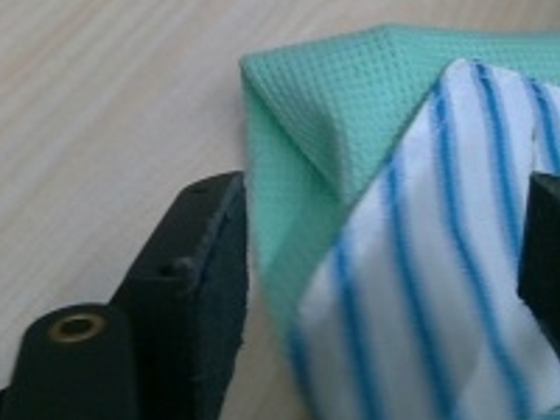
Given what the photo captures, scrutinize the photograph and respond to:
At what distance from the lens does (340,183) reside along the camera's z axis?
154 millimetres

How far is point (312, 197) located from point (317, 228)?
0.011m

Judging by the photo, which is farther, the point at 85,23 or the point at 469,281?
the point at 85,23

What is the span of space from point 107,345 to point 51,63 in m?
0.134

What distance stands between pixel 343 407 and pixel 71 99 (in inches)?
4.38

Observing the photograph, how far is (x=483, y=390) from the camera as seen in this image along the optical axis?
0.437 ft

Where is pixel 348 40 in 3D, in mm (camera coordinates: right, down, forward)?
(19, -45, 160)

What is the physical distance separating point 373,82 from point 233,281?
0.274ft

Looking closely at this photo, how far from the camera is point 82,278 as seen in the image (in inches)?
6.22

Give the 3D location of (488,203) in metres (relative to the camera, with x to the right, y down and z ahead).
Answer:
(0.051, -0.002, 0.143)

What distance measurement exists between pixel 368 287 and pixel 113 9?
0.115m

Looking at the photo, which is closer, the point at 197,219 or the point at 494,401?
the point at 197,219

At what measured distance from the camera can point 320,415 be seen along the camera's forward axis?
14.6cm

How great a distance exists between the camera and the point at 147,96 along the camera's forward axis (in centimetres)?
17.7

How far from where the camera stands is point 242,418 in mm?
148

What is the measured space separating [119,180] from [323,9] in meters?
0.083

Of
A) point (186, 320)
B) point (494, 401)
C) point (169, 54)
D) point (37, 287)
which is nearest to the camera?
point (186, 320)

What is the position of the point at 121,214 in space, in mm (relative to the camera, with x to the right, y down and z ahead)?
(-41, 1, 164)

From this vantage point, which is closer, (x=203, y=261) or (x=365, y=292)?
(x=203, y=261)

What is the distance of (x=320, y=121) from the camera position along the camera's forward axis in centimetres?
15.8

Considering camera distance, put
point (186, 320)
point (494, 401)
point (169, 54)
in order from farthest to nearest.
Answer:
1. point (169, 54)
2. point (494, 401)
3. point (186, 320)

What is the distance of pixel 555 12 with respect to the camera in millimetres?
195

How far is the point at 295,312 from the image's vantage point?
0.490ft
